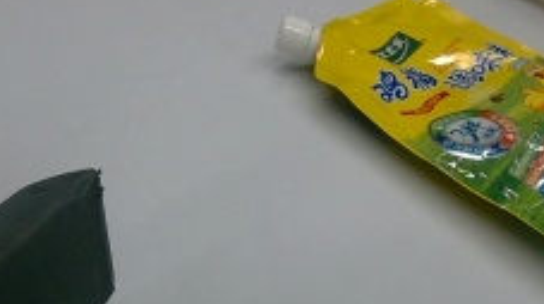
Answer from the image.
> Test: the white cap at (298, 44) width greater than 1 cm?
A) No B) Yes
B
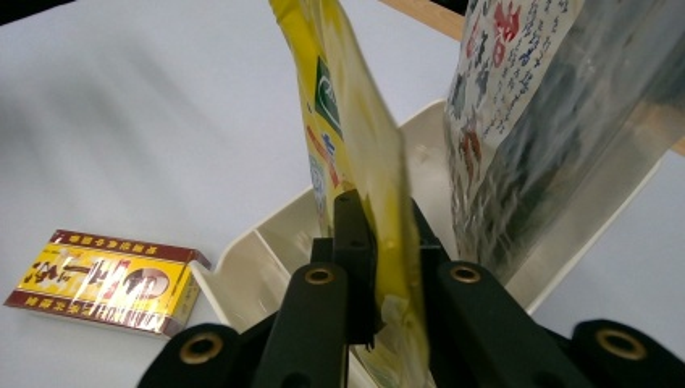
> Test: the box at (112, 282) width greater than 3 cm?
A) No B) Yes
B
